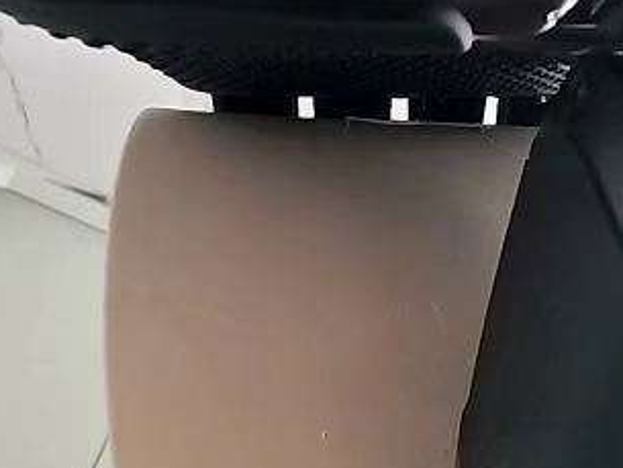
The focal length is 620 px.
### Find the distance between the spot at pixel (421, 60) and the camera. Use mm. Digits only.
82

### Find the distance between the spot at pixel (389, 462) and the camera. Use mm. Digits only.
97

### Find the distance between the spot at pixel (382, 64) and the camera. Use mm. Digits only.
82

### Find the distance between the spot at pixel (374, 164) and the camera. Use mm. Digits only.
100

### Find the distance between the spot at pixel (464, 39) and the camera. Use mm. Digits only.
60

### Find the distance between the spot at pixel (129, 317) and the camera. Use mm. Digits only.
99

